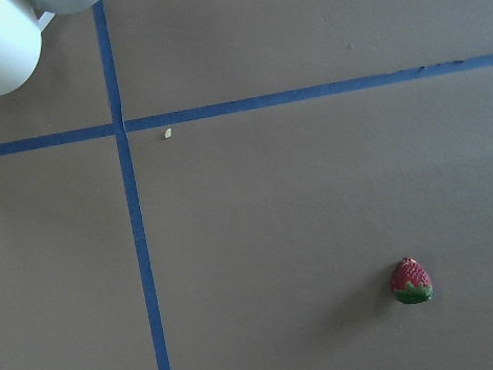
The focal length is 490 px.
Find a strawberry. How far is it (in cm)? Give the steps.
Position in the image: (411, 282)
Edge pixels: (412, 258), (412, 303)
Size in pixels = 303 - 258 = 45 px
True size: about 3.6 cm
Distance = focal length * true size / size in pixels = 490 * 3.6 / 45 = 39.2 cm
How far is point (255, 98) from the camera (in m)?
0.410
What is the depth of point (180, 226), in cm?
40.5
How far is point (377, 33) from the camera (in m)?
0.415
